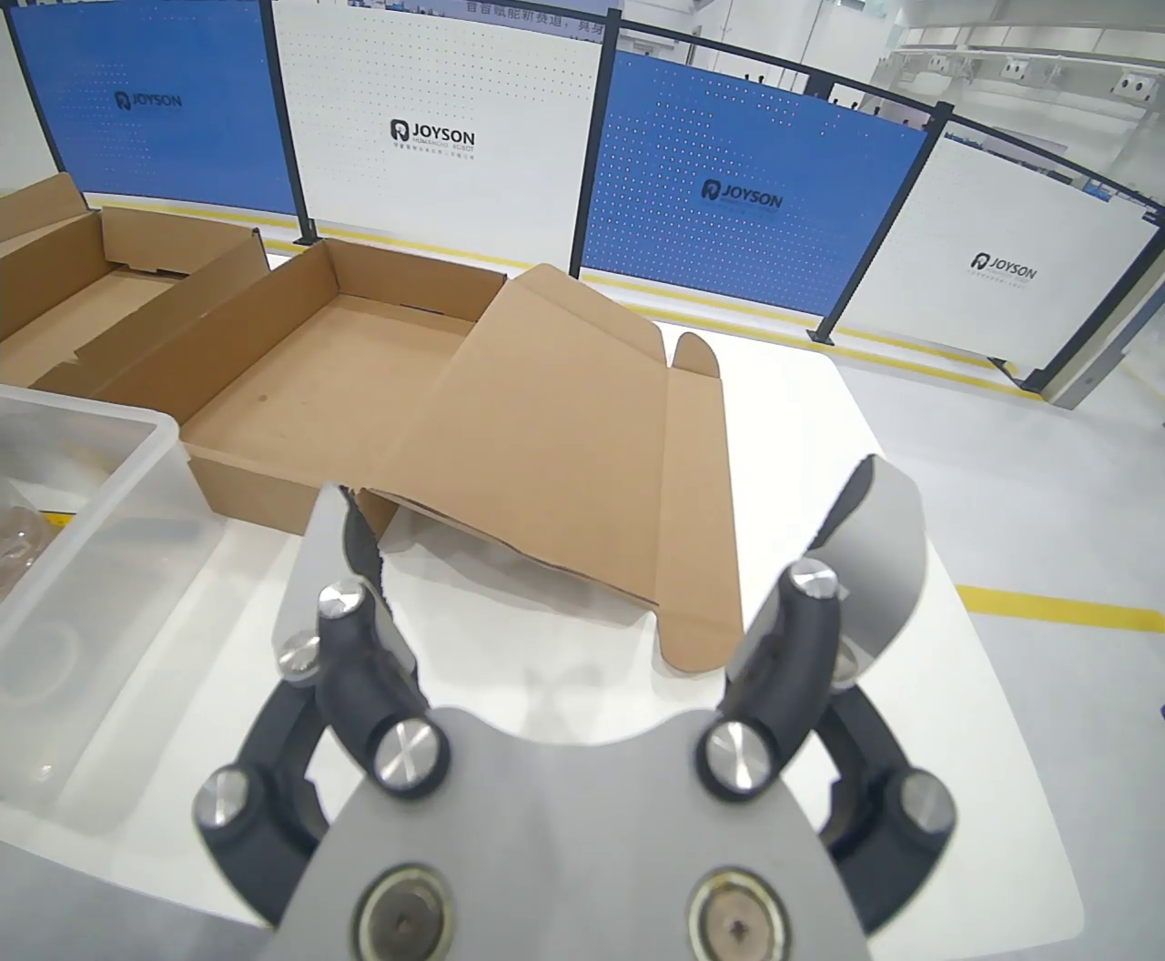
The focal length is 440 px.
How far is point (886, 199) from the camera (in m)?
1.991
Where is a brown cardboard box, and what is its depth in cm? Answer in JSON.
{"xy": [528, 411], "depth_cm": 35.2}
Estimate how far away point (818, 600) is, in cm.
7.5
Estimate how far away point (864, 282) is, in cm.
227.3
